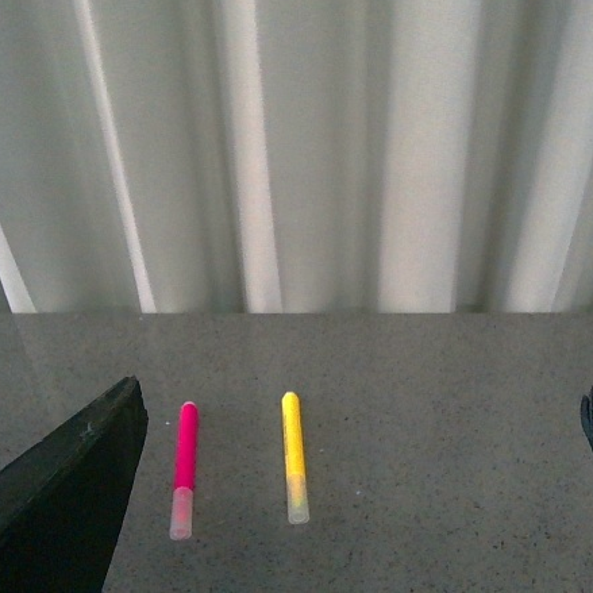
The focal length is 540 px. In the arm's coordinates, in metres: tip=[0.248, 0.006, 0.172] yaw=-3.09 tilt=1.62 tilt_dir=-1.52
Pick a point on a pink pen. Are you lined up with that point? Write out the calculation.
Pink pen: pixel (185, 465)
Spot straight below the gripper: below the picture
Offset right in the picture: about -0.119 m
Offset up in the picture: about 0.235 m
Picture right, in the arm's axes = (cos(yaw), sin(yaw)) = (cos(-3.09), sin(-3.09)) = (-0.999, -0.052)
Picture up, in the arm's axes = (-sin(yaw), cos(yaw)) = (0.052, -0.999)
Move = offset right * picture right + offset up * picture up = -0.119 * (-0.999, -0.052) + 0.235 * (0.052, -0.999) = (0.131, -0.229) m
Goal = tip + move = (0.248, 0.006) + (0.131, -0.229) = (0.379, -0.223) m
Distance to move = sqrt(0.131^2 + (-0.229)^2) = 0.264 m
Lined up (within 0.02 m)? 0.264 >= 0.02, so no
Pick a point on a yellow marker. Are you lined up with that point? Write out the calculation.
Yellow marker: pixel (295, 458)
Spot straight below the gripper: below the picture
Offset right in the picture: about -0.031 m
Offset up in the picture: about 0.245 m
Picture right, in the arm's axes = (cos(yaw), sin(yaw)) = (cos(-3.09), sin(-3.09)) = (-0.999, -0.052)
Picture up, in the arm's axes = (-sin(yaw), cos(yaw)) = (0.052, -0.999)
Move = offset right * picture right + offset up * picture up = -0.031 * (-0.999, -0.052) + 0.245 * (0.052, -0.999) = (0.044, -0.243) m
Goal = tip + move = (0.248, 0.006) + (0.044, -0.243) = (0.292, -0.237) m
Distance to move = sqrt(0.044^2 + (-0.243)^2) = 0.247 m
Lined up (within 0.02 m)? 0.247 >= 0.02, so no
